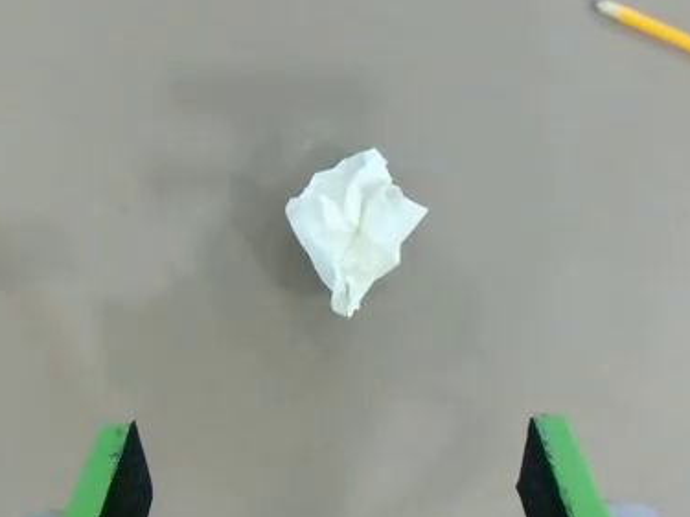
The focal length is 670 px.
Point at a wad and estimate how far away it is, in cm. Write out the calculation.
Location: (356, 229)
Opposite edges: (308, 183), (392, 268)
Apparent span = √((392 − 308)² + (268 − 183)²) = 120 px
Actual span ≈ 4.7 cm
Distance = focal length × actual span / apparent span = 670 × 4.7 / 120 = 26.2 cm
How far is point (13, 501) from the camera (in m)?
0.262
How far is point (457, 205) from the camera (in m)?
0.283
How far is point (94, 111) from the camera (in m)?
0.256
